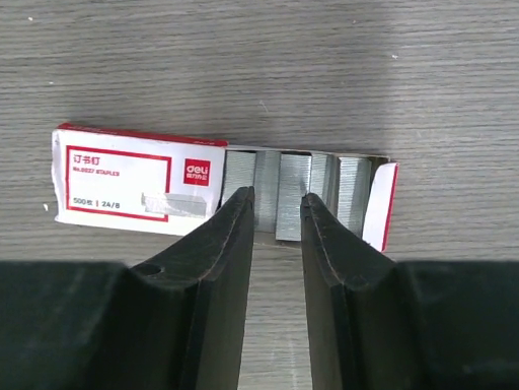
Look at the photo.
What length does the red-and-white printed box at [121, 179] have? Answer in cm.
6.6
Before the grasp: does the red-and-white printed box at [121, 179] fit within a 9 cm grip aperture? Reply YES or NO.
YES.
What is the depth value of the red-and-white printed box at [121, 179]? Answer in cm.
15.6
